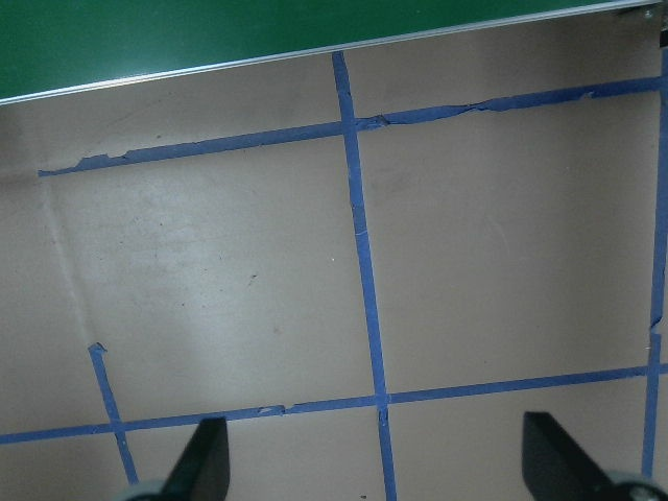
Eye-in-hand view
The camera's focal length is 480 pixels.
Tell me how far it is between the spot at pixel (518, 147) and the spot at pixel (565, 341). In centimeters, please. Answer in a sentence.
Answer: The distance of the spot at pixel (518, 147) from the spot at pixel (565, 341) is about 17.6 cm.
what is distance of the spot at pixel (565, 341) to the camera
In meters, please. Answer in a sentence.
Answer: The spot at pixel (565, 341) is at a depth of 0.421 m.
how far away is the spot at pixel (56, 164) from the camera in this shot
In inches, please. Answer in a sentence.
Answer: Seen from the camera, the spot at pixel (56, 164) lies at a depth of 15.2 in.
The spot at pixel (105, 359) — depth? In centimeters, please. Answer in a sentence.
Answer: From where the picture was taken, the spot at pixel (105, 359) is about 43.4 cm away.
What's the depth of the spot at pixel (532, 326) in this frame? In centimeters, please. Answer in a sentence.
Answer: The spot at pixel (532, 326) sits 41.8 cm from the camera.
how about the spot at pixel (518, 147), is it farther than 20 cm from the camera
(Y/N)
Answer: Y
